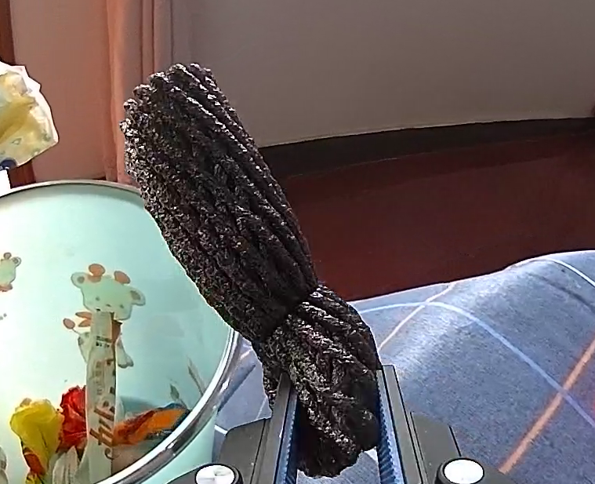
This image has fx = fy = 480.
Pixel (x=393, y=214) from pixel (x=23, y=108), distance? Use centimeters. 123.1
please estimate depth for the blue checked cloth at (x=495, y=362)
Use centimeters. 20.4
